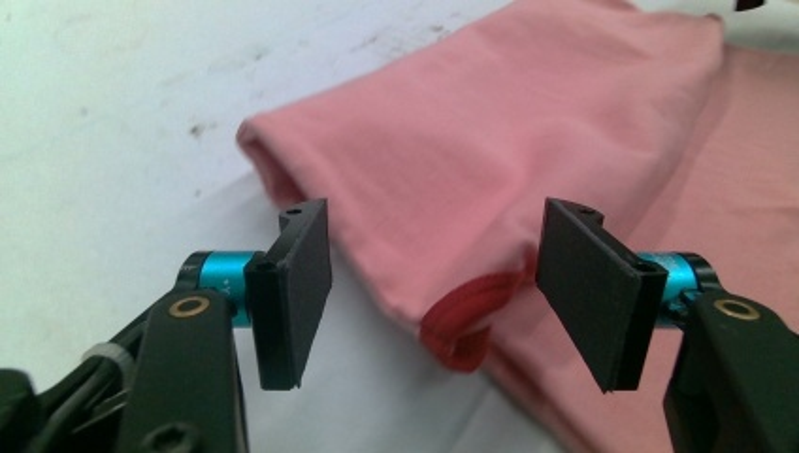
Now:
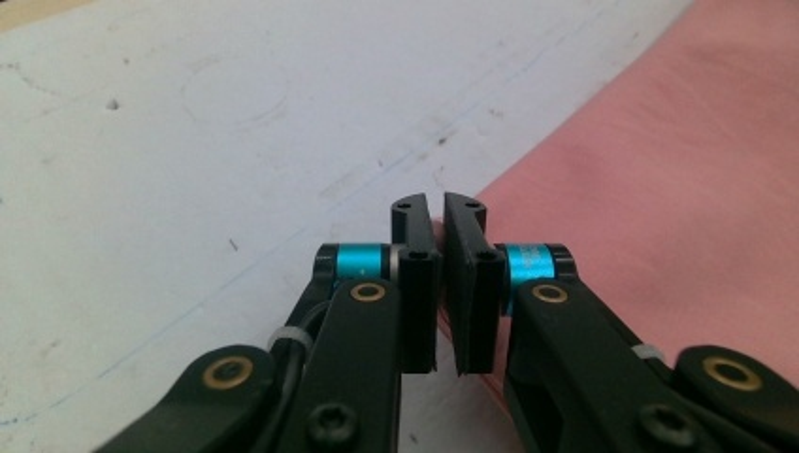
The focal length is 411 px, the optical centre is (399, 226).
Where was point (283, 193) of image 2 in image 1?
[130, 85]
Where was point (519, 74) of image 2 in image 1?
[328, 25]
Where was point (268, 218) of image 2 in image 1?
[115, 98]
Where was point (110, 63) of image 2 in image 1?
out of view
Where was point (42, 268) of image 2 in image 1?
out of view
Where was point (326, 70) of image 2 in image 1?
[179, 23]
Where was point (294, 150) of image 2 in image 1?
[144, 64]
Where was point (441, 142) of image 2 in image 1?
[259, 59]
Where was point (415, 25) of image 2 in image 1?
out of view
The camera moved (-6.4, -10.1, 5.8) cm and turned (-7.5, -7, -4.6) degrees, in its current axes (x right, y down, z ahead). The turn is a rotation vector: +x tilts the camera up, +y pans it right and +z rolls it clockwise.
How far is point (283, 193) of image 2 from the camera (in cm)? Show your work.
Same point in image 1: (130, 85)
Lens distortion: small
Without the rotation = (130, 85) rotated by (7.5, 7, 4.6) degrees = (198, 15)
Disparity in y = 15 - 193 = -178 px
Pixels from centre = 15 - 226 = -211 px
Depth = (focal length * move down - pixels from centre * move ahead) / disparity = (411 * (-10.1) - (-211) * 5.8) / (-178) = (-4151.1 - (-1223.8)) / (-178) = -2927.3 / (-178) = 16.4 cm
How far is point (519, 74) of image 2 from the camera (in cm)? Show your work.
Same point in image 1: (328, 25)
Lens distortion: small
Without the rotation = (328, 25) rotated by (7.5, 7, 4.6) degrees = (395, -47)
Disparity in x = 395 - 519 = -124 px
Pixels from centre = 395 - 399 = -4 px
Depth = (focal length * move right - pixels from centre * move ahead) / disparity = (411 * (-6.4) - (-4) * 5.8) / (-124) = (-2630.4 - (-23.2)) / (-124) = -2607.2 / (-124) = 21.0 cm
